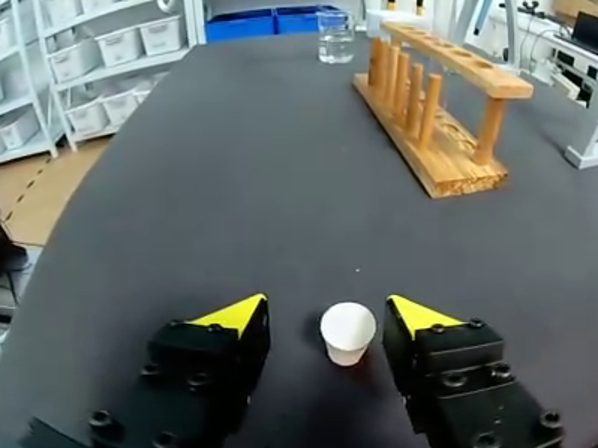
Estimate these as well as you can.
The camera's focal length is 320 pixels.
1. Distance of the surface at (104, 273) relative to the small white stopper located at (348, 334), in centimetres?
roughly 15.5 cm
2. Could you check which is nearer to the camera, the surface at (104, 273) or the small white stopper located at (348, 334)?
The small white stopper located at (348, 334) is nearer the lens.
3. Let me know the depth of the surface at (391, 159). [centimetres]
24.5 cm.
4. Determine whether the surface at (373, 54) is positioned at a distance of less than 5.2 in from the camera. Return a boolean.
False
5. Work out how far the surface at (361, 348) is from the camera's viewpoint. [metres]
It's 0.113 m away.
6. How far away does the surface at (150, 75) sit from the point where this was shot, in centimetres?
The camera is 194.5 cm from the surface at (150, 75).
